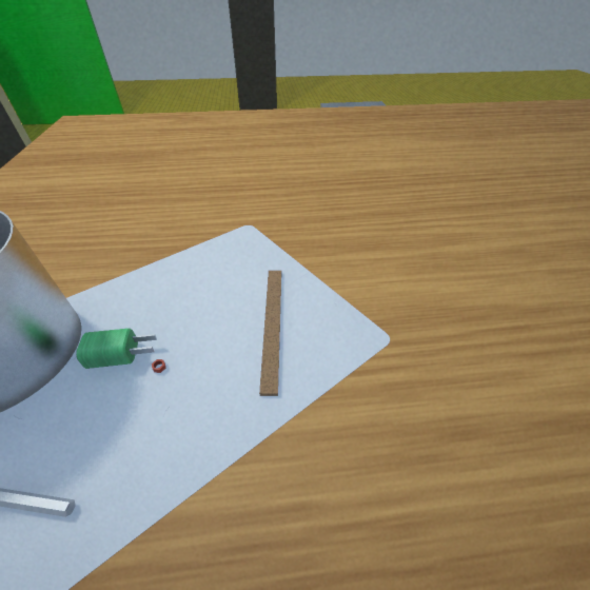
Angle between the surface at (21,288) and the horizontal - 90 degrees
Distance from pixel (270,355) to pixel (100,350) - 132 mm
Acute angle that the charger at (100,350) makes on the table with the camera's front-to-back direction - 82 degrees
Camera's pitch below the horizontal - 45 degrees
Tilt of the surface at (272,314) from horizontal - 0 degrees
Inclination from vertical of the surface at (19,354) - 0 degrees
